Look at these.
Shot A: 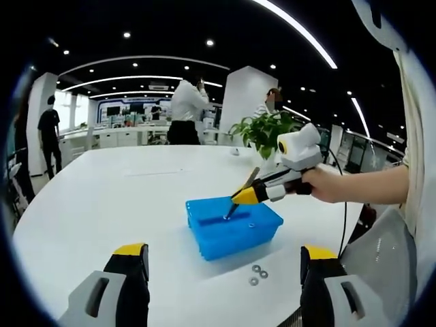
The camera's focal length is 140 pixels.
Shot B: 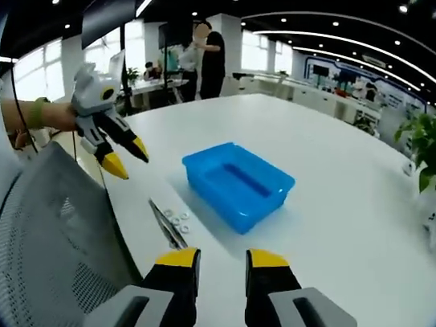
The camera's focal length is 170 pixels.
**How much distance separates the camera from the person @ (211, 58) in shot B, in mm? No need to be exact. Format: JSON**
{"value_mm": 1759}

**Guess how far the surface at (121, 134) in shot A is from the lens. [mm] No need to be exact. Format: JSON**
{"value_mm": 1930}

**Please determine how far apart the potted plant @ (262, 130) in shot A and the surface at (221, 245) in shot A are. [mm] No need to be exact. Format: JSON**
{"value_mm": 608}

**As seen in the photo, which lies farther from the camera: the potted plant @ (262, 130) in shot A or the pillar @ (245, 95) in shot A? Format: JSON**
{"value": "pillar"}

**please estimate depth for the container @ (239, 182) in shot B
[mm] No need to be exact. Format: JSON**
{"value_mm": 324}

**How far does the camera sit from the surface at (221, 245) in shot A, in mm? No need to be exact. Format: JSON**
{"value_mm": 204}

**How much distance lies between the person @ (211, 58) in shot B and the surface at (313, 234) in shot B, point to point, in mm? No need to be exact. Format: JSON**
{"value_mm": 2080}

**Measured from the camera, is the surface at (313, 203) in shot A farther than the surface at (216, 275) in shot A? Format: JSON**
{"value": true}

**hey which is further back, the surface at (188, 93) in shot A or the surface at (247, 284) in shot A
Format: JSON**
{"value": "surface at (188, 93) in shot A"}

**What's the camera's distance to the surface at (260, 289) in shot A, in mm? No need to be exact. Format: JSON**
{"value_mm": 168}

